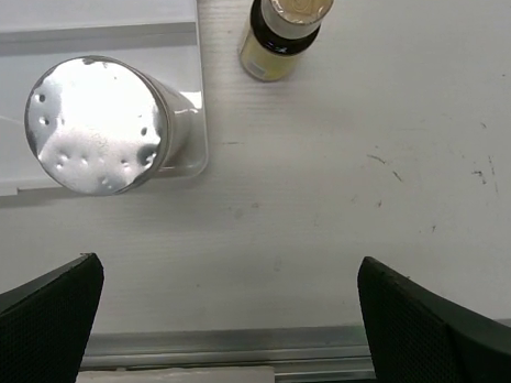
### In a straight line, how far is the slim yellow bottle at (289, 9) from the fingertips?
4.2 inches

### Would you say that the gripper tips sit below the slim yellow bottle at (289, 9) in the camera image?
yes

